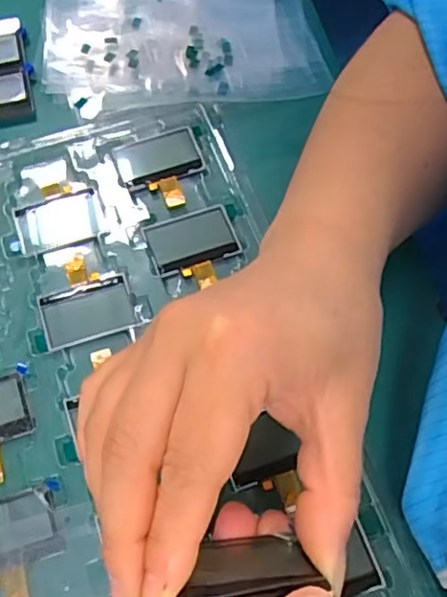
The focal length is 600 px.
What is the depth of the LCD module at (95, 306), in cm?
30.7
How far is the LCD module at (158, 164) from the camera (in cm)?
33.4
